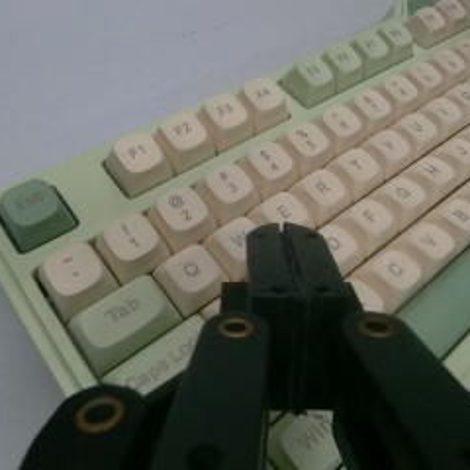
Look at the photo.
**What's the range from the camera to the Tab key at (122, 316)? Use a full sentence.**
The z-distance from the camera to the Tab key at (122, 316) is 11.8 cm.

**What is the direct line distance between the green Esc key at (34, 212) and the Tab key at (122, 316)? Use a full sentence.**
Taking depth into account, the green Esc key at (34, 212) and the Tab key at (122, 316) are 4.3 cm apart.

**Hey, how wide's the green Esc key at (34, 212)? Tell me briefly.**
The green Esc key at (34, 212) measures 2.0 cm across.

